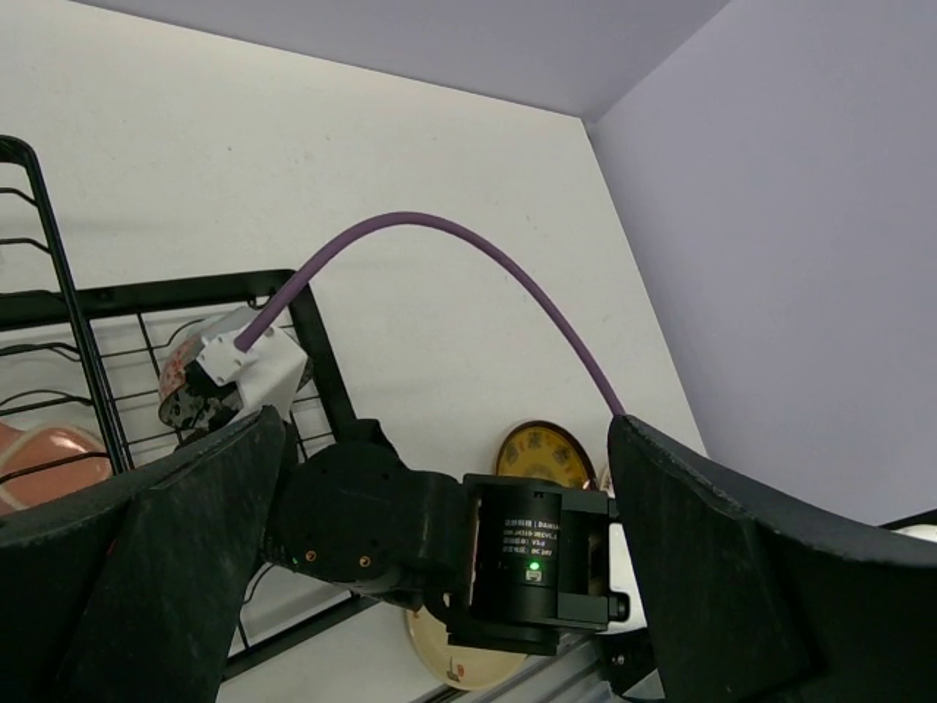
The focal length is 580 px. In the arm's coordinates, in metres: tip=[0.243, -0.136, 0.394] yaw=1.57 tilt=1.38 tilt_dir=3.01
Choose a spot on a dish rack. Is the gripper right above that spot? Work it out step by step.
Dish rack: at (82, 352)
Spot straight below the gripper: (302, 495)
Gap right in the image ≈ -0.103 m
Gap up in the image ≈ 0.133 m
Image right, in the arm's axes = (cos(yaw), sin(yaw)) = (cos(1.57), sin(1.57)) = (0.001, 1.000)
Image up, in the arm's axes = (-sin(yaw), cos(yaw)) = (-1.000, 0.001)
Move = gap right · image right + gap up · image up = -0.103 · (0.001, 1.000) + 0.133 · (-1.000, 0.001) = (-0.133, -0.103) m
New position = tip + move = (0.243, -0.136) + (-0.133, -0.103) = (0.110, -0.239) m
Length of the move = √((-0.133)² + (-0.103)²) = 0.168 m
Lined up (within 0.02 m)? 0.168 ≥ 0.02, so no
